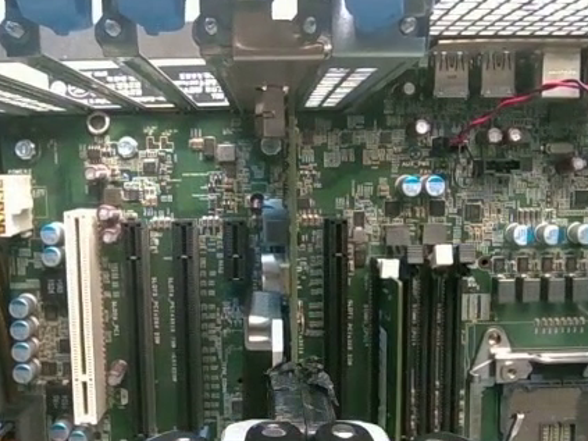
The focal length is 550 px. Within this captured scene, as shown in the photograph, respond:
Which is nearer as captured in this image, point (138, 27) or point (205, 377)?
point (138, 27)

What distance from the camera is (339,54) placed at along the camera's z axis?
0.116 m

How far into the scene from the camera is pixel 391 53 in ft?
0.380

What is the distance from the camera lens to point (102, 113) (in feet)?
0.712

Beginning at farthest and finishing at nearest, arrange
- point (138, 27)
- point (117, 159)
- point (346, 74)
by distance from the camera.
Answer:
point (117, 159), point (346, 74), point (138, 27)

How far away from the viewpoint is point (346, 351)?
229 millimetres

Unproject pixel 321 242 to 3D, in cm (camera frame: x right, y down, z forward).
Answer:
(1.1, 0.9, 22.7)

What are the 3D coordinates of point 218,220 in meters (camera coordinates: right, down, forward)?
(-0.031, 0.000, 0.225)

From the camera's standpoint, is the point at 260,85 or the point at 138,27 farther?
the point at 260,85

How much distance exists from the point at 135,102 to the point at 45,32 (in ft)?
0.296

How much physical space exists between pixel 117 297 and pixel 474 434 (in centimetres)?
16.2

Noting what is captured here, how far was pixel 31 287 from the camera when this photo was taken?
0.730 ft

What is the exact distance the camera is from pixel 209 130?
22.2cm

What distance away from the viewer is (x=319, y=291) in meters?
0.229

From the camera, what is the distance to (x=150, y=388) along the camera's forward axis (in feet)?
0.743

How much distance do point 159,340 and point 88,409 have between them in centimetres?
3.9

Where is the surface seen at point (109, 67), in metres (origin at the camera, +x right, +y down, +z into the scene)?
(-0.048, -0.040, 0.140)

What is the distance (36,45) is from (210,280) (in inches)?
5.18

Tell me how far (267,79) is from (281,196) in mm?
88

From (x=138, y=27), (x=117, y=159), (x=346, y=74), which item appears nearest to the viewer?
(x=138, y=27)

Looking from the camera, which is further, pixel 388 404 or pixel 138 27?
pixel 388 404

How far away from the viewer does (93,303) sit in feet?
0.710

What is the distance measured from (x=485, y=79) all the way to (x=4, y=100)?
173 mm
